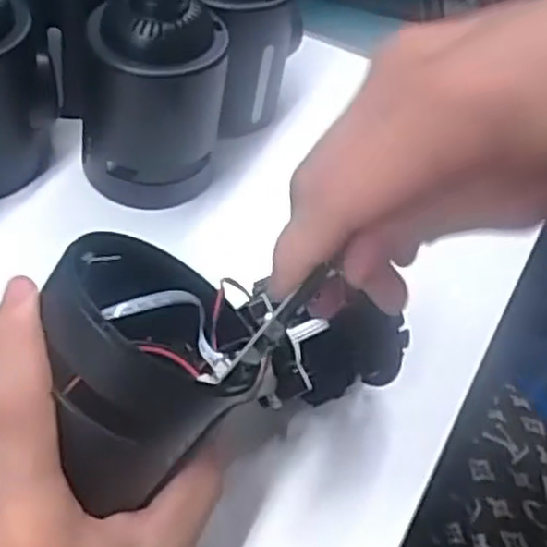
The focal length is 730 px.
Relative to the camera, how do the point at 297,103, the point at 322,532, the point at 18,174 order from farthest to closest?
the point at 297,103
the point at 18,174
the point at 322,532

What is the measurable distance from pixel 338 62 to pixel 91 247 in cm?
32.1

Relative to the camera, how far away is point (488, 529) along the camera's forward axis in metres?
0.422

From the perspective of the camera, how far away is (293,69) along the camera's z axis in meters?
0.498

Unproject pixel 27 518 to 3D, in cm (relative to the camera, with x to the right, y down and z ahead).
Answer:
(-7.0, 7.0, 20.7)

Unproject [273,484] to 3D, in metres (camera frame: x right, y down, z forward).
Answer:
(-0.001, 0.091, 0.328)

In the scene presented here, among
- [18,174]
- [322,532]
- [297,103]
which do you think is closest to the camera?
[322,532]

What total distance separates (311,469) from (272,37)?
237 millimetres

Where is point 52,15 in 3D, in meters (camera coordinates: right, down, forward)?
(-0.123, -0.144, 0.390)

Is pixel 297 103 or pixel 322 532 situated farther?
pixel 297 103

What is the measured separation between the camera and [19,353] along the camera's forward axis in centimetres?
21.4

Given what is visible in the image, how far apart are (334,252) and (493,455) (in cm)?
25.7

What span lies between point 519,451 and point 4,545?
297 mm

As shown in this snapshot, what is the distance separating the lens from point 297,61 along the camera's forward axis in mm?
497

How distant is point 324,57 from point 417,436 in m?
0.279

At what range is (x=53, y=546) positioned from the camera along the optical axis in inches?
8.29

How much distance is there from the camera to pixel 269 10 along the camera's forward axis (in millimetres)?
400

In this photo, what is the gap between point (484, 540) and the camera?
42.2 cm

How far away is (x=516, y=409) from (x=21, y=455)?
319 mm

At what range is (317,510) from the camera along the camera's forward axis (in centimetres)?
32.4

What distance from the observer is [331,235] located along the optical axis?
0.202 metres
